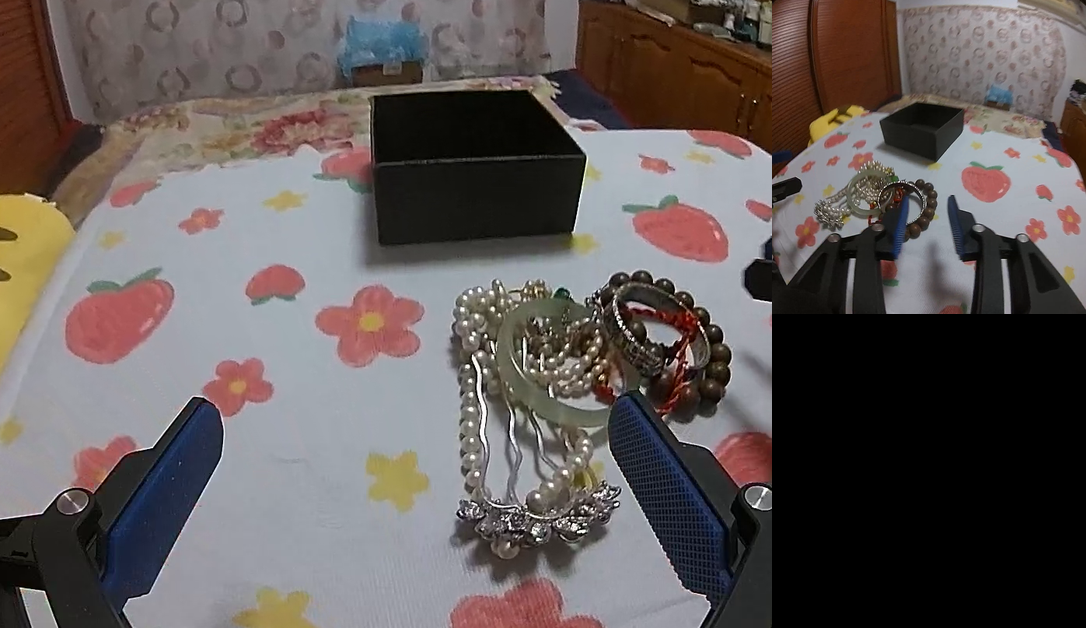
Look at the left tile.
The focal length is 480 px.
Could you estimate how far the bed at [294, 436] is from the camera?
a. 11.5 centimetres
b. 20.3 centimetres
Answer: b. 20.3 centimetres
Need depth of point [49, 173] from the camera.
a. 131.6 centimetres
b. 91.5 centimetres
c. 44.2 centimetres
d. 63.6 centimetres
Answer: b. 91.5 centimetres
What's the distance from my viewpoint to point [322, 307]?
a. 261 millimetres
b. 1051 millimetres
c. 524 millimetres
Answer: a. 261 millimetres
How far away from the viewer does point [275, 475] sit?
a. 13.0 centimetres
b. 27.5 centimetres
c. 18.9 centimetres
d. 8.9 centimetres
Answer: c. 18.9 centimetres
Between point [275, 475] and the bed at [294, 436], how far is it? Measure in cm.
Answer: 2.0 centimetres
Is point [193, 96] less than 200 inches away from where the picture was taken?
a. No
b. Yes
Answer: b. Yes
